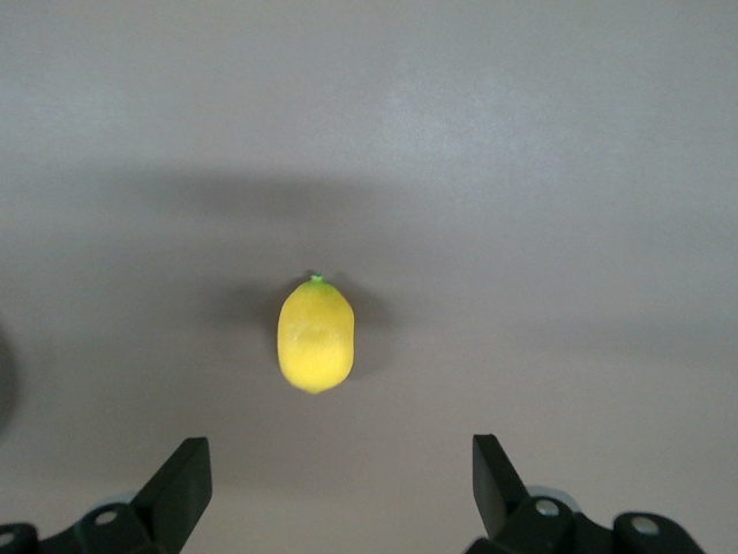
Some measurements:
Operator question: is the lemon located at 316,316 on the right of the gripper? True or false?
False
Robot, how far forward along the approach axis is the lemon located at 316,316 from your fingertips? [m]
0.160
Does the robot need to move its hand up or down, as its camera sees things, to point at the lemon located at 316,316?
up
